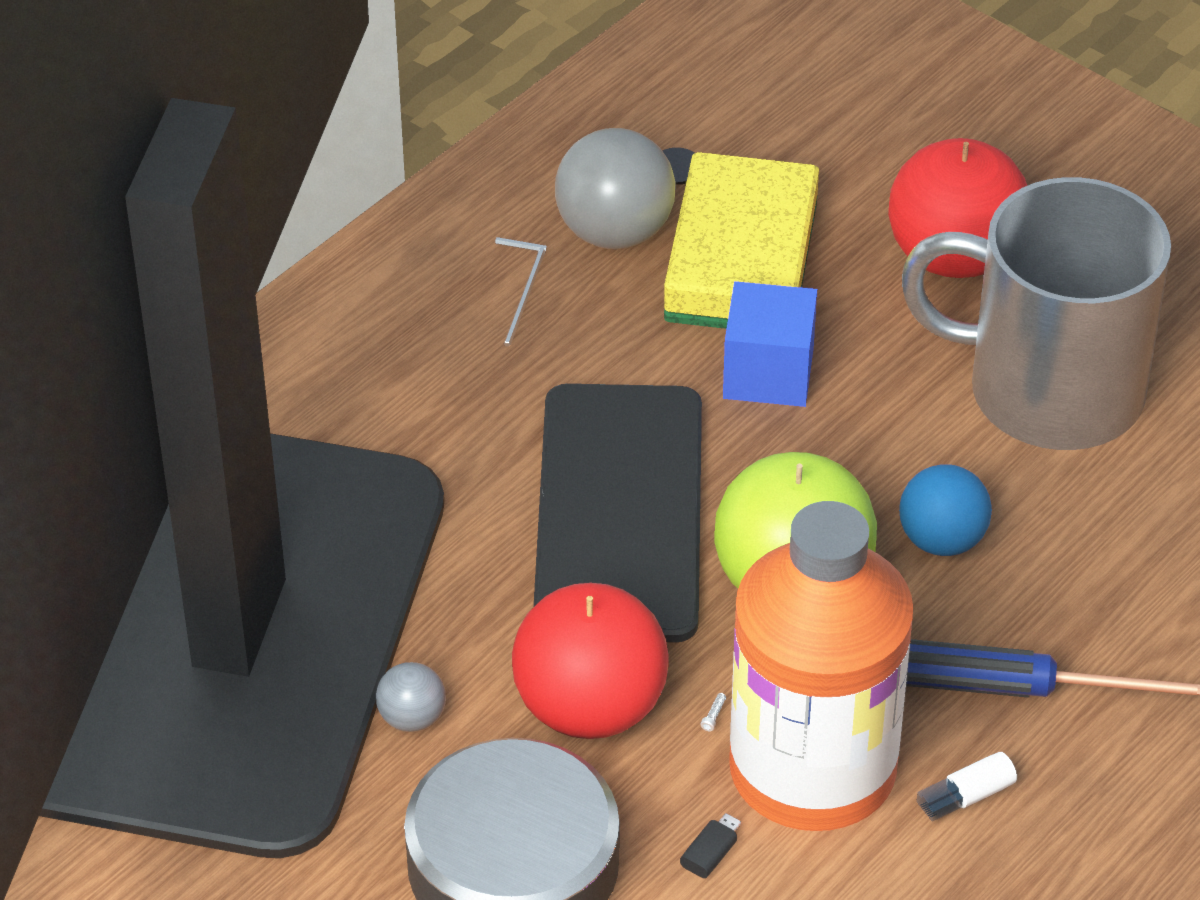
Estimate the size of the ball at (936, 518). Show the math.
Real size ≈ 3.9 cm
Edge pixels: (913, 542), (977, 477)
Size in the image = √((977 - 913)² + (542 - 477)²) = 91 px
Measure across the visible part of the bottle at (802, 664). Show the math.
Real size ≈ 6.8 cm
Edge pixels: (733, 660), (906, 670)
Size in the image = √((906 - 733)² + (670 - 660)²) = 173 px
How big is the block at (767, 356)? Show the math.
Real size ≈ 5.3 cm
Edge pixels: (763, 402), (775, 285)
Size in the image = √((775 - 763)² + (402 - 285)²) = 118 px
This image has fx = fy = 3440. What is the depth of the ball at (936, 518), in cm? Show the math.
Depth = focal length · real size / size in the image = 3440 · 3.9 / 91 = 147.4 cm
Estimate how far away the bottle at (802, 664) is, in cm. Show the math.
Depth = focal length · real size / size in the image = 3440 · 6.8 / 173 = 135.2 cm
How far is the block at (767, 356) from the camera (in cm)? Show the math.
Depth = focal length · real size / size in the image = 3440 · 5.3 / 118 = 154.5 cm
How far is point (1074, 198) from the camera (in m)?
1.529
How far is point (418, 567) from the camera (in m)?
1.481
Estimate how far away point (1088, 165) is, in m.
1.666
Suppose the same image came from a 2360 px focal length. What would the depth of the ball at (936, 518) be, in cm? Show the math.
Depth = focal length · real size / size in the image = 2360 · 3.9 / 91 = 101.1 cm
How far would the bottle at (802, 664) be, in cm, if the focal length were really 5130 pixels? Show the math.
Depth = focal length · real size / size in the image = 5130 · 6.8 / 173 = 201.6 cm
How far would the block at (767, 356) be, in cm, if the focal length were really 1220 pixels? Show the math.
Depth = focal length · real size / size in the image = 1220 · 5.3 / 118 = 54.8 cm
